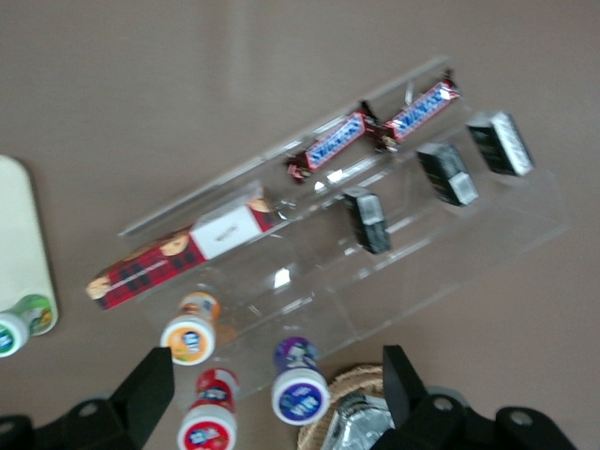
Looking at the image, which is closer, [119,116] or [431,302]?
[119,116]

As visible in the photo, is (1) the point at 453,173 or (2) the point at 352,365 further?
(2) the point at 352,365

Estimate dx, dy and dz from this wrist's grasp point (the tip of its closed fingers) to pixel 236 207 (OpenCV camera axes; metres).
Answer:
(-0.070, -0.074, 0.270)

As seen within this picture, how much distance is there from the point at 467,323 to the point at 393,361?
1.847ft

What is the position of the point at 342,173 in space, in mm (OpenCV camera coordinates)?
(56, -75, 524)

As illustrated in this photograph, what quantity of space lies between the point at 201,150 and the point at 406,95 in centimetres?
30.1

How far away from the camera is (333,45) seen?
491 mm

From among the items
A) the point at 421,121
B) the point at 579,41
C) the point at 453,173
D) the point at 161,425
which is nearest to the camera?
the point at 453,173

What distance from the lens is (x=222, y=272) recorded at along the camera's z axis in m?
0.545

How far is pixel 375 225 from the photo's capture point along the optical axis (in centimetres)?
40.8

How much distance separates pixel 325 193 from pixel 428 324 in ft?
0.948

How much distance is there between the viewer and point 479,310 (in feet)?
1.996

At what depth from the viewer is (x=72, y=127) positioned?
0.486 m

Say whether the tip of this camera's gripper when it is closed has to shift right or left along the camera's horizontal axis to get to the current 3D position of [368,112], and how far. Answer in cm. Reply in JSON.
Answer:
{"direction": "right", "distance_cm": 9.4}

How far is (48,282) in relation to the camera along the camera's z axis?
1.733 ft

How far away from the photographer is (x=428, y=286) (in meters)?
0.590

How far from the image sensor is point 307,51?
1.606ft

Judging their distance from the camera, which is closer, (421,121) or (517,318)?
(421,121)

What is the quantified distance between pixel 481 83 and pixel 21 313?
718 mm

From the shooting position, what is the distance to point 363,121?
469 millimetres

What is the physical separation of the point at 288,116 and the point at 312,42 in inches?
4.06

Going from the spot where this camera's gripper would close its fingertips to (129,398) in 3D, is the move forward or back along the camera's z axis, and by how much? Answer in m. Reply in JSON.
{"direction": "back", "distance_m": 0.049}

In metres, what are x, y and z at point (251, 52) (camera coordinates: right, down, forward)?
(-0.071, -0.233, 0.484)

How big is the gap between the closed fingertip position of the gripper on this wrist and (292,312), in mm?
278

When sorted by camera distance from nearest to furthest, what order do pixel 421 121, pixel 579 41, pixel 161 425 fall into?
1. pixel 421 121
2. pixel 579 41
3. pixel 161 425

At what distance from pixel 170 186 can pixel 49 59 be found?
21.8 centimetres

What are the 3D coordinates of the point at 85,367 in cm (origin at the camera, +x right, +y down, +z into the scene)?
(-34.7, 22.5, 56.8)
